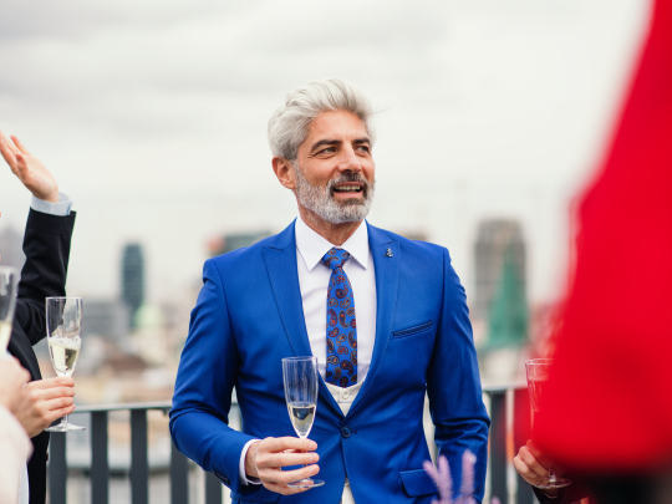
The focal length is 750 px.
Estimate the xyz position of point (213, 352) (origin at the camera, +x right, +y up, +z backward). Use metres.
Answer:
(-0.36, -0.30, -2.21)

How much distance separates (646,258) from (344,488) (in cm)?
171

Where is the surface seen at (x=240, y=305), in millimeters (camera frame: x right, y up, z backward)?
(-286, -161, -2263)

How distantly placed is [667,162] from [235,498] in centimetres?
185

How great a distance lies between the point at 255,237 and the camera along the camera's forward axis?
71.0 metres

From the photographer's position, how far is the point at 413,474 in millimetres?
2139

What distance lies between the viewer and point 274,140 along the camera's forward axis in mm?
2547

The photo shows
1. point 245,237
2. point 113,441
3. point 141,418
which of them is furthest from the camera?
point 245,237

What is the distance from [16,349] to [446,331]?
4.13 ft

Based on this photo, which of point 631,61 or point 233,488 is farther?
point 233,488

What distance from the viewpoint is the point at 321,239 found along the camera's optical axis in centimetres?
237

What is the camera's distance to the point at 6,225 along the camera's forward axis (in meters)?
62.7

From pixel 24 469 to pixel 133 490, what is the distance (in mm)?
1556

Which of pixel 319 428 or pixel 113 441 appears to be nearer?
pixel 319 428

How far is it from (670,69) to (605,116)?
0.18 ft

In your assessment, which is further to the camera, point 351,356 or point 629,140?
point 351,356

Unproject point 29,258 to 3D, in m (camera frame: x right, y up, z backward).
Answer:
(-1.04, -0.02, -2.54)

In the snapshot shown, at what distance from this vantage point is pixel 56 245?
2.53 meters

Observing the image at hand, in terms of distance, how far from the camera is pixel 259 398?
7.22 feet

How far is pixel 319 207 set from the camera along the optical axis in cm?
238

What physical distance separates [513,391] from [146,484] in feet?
6.21

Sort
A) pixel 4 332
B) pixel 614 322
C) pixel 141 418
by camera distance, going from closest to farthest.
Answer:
pixel 614 322, pixel 4 332, pixel 141 418

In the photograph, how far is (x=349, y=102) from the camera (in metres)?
2.42
